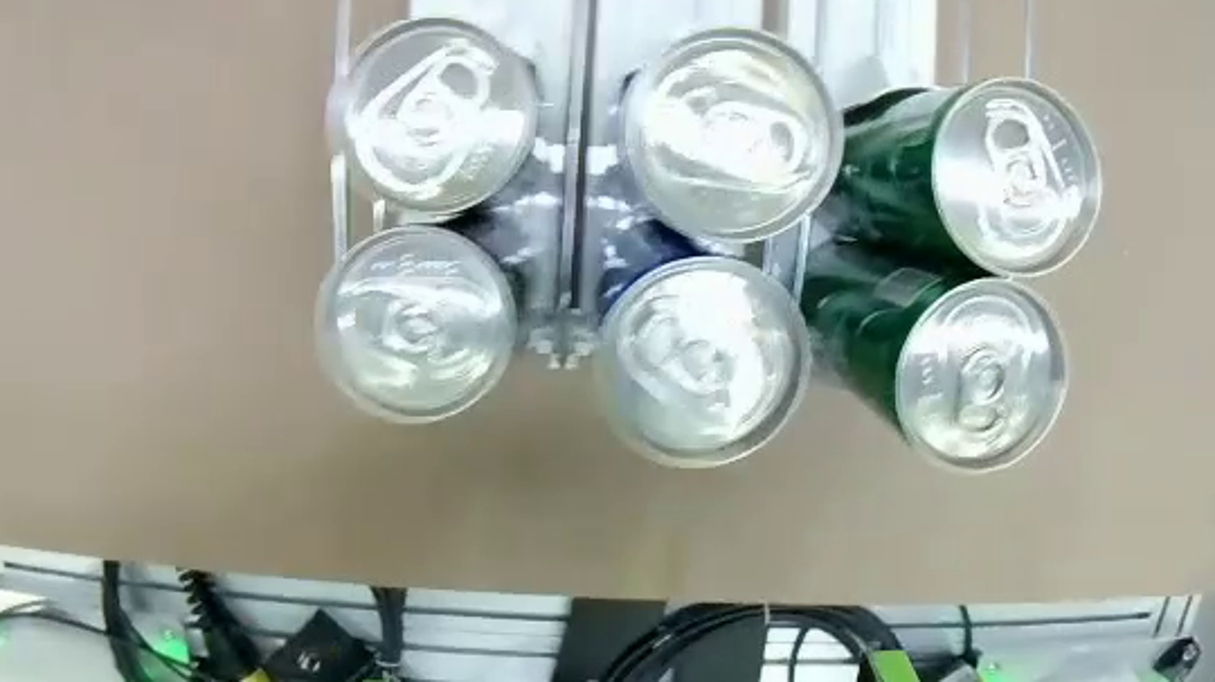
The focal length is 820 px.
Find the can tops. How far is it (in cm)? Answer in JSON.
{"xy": [705, 352], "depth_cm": 19.1}
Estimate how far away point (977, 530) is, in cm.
36.0
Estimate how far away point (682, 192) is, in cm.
17.9
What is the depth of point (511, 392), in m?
0.343
